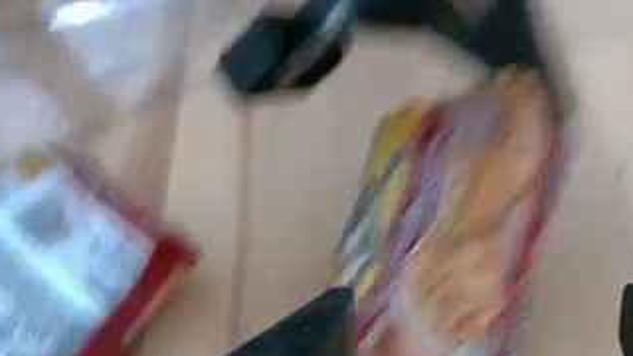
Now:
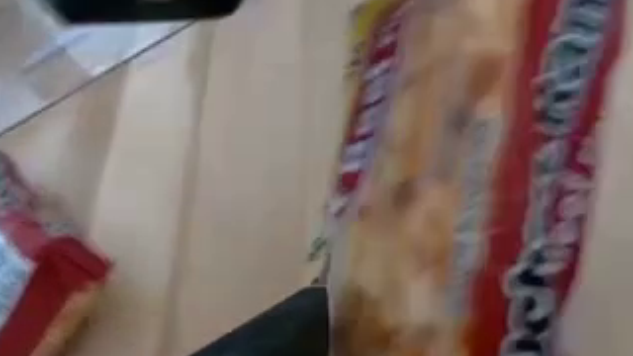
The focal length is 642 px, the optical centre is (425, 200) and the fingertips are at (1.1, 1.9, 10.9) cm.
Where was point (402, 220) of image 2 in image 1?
[455, 255]
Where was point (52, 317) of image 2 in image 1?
[156, 289]
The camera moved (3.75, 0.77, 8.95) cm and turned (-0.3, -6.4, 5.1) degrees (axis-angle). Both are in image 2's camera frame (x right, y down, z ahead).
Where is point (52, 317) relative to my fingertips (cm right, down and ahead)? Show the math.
Match in image 1: (156, 289)
Lens distortion: small
Corrected for the turn = (156, 289) rotated by (0.3, 6.4, -5.1) degrees = (245, 302)
Disparity in x = 245 - 52 = 193 px
Pixels from centre = 245 - 425 = -180 px
Depth = (focal length · move right - pixels from centre · move ahead) / disparity = (642 · 3.75 - (-180) · 8.95) / 193 = (2407.5 - (-1611)) / 193 = 4018.5 / 193 = 20.8 cm
Right of the camera = (x - centre x) · depth / focal length = (52 - 425) · 20.8 / 642 = -12.1 cm
Down from the camera = (y - centre y) · depth / focal length = (317 - 200) · 20.8 / 642 = 3.8 cm
From the fingertips = (right, down, depth) - fingertips = (-12.1, 3.8, 20.8) - (1.1, 1.9, 10.9) = (-13.2, 1.9, 9.9) cm
Is that point where the fingertips would close? no
